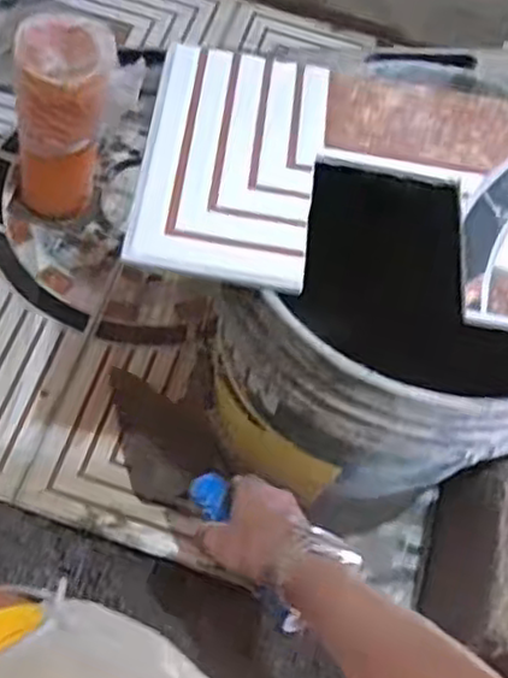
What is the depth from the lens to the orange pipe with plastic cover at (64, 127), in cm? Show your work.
Opposite edges: (61, 12), (61, 218)
Actual span across the line of sight ≈ 22.7 cm
Apparent span = 218 - 12 = 206 px
Focal length ≈ 770 px
Distance = focal length × actual span / apparent span = 770 × 22.7 / 206 = 84.8 cm
